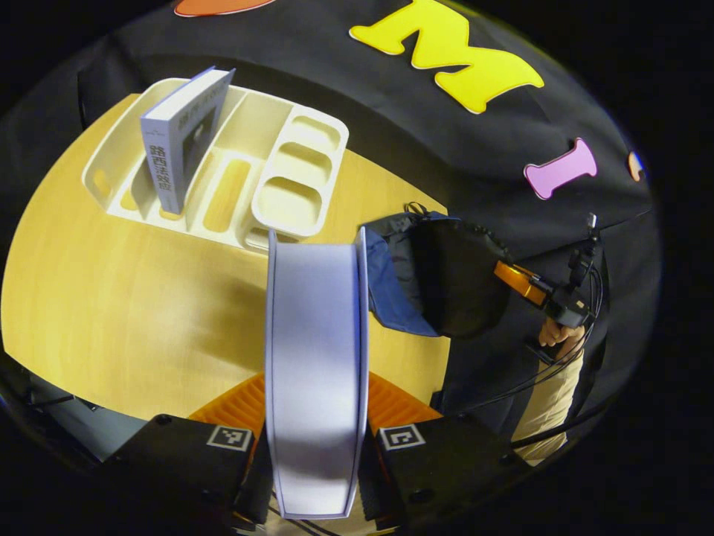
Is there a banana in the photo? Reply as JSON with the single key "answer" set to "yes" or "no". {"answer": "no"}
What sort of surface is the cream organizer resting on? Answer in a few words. A light wooden tabletop
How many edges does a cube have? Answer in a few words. Twelve edges
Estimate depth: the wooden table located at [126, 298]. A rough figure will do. 226mm
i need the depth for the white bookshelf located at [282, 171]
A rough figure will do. 277mm
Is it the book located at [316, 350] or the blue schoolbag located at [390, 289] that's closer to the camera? the book
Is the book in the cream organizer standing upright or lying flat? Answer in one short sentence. It is standing upright.
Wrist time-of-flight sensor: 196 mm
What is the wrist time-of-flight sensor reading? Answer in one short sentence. The wrist time-of-flight sensor reads 196 mm.
